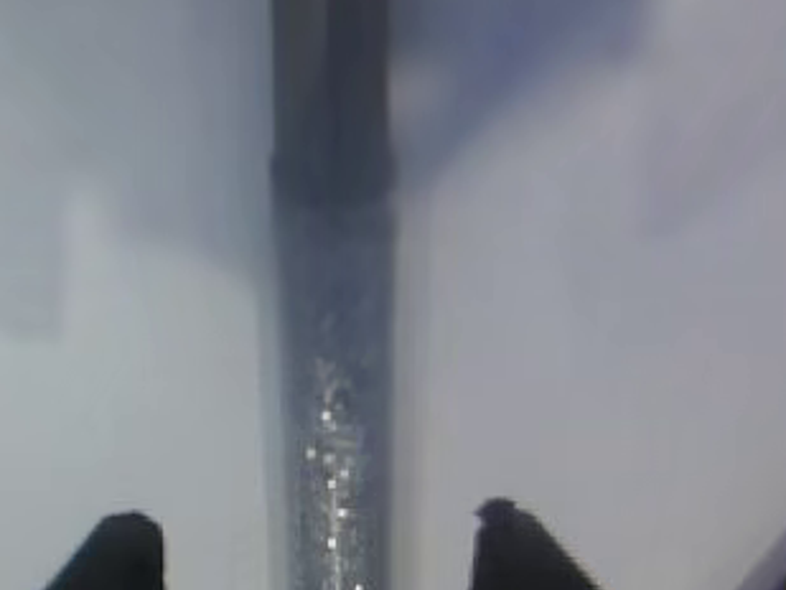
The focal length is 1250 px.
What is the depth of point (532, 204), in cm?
15.1
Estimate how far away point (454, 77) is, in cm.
14.3
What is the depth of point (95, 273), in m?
0.156
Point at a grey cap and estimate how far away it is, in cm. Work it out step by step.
Position in the image: (331, 34)
Edges: (274, 34), (388, 33)
Size in the image = √((388 - 274)² + (34 - 33)²) = 114 px
Actual size ≈ 1.2 cm
Depth = focal length × actual size / size in the image = 1250 × 1.2 / 114 = 13.2 cm
